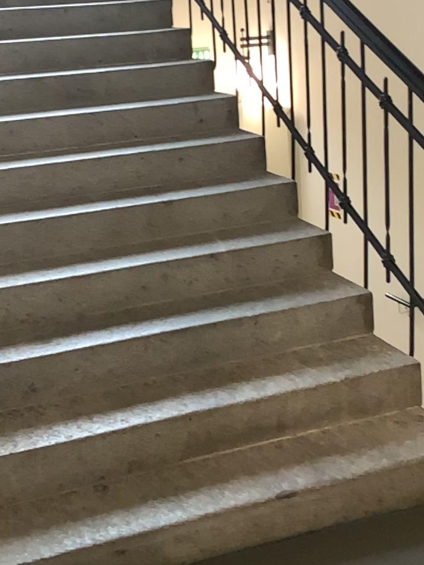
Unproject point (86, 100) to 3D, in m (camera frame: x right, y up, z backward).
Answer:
(-0.57, 0.82, -4.29)

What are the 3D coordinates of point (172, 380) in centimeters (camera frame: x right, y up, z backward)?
(-13, -31, -312)

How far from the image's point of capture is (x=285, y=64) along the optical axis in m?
3.99

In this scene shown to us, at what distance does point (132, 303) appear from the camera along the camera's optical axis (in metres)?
3.36

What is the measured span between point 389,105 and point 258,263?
76cm

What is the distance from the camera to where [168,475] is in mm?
2883

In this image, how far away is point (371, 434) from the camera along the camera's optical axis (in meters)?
3.10

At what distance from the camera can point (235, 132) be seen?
14.0 feet

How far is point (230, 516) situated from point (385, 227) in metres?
1.23

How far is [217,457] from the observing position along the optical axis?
2.96m

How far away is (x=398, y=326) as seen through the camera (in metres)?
3.46

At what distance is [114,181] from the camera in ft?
12.7

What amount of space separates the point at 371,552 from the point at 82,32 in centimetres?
301

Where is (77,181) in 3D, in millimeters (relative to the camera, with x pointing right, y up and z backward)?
(-539, 403, -3831)

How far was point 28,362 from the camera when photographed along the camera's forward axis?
3.11 metres
